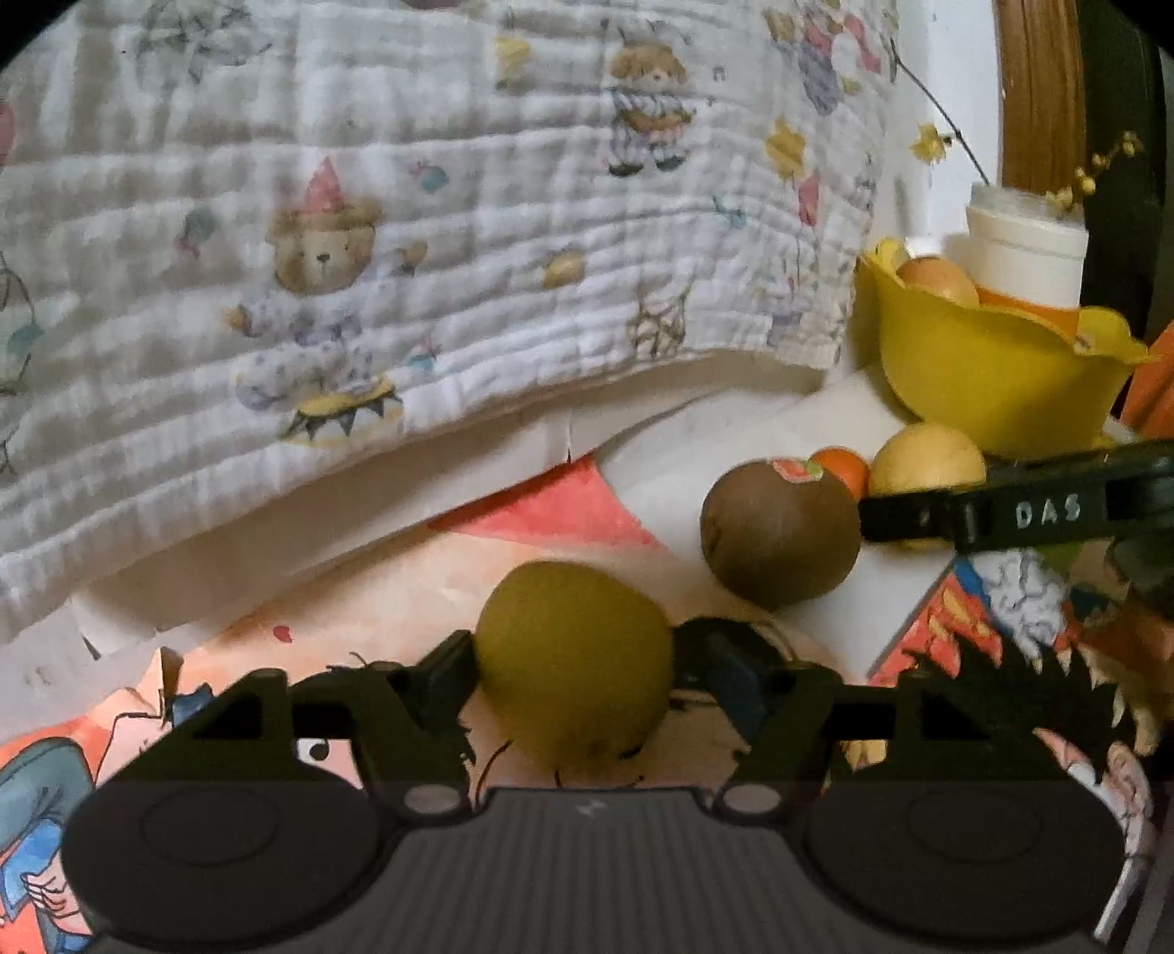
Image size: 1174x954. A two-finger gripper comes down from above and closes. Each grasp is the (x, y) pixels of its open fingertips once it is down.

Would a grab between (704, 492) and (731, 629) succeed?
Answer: No

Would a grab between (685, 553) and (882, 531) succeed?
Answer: Yes

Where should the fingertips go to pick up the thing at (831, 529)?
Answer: [[681, 547], [892, 545]]

